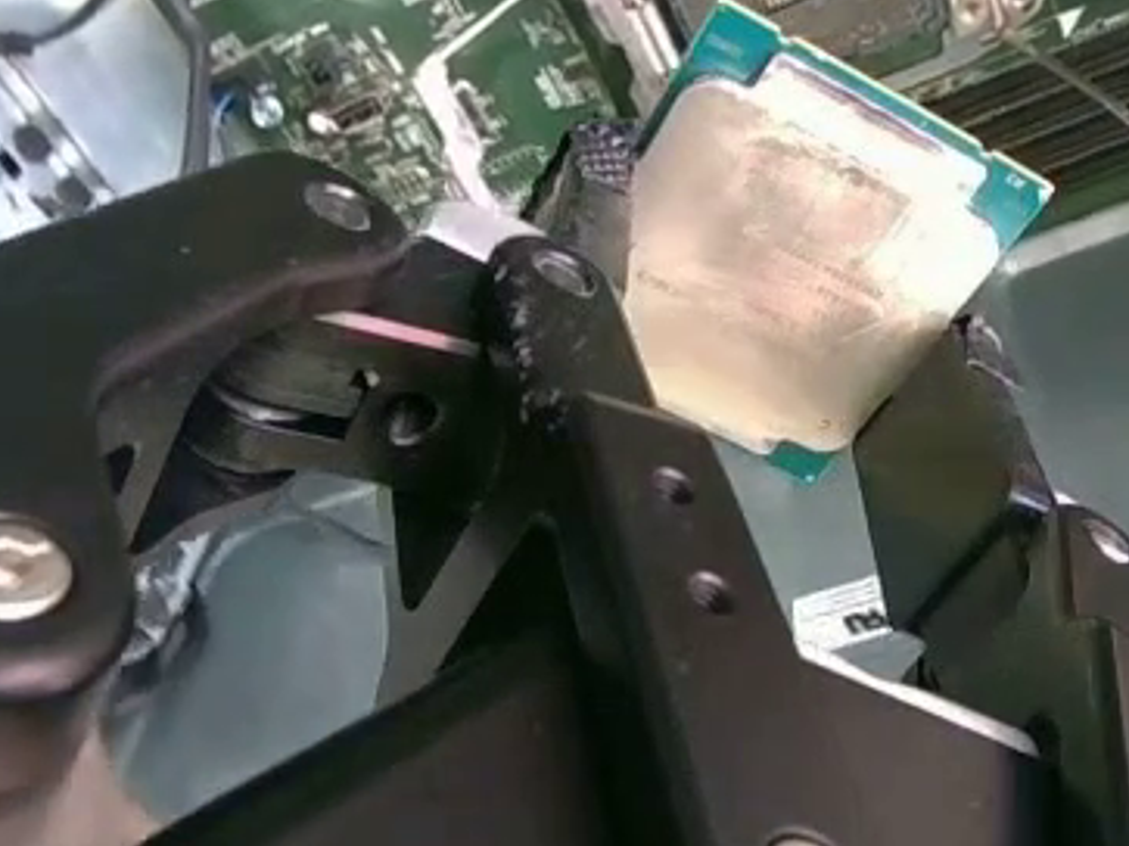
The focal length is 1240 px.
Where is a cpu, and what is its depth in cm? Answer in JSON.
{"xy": [825, 244], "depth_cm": 14.3}
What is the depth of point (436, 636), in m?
0.097
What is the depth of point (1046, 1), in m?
0.291
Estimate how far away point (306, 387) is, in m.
0.102
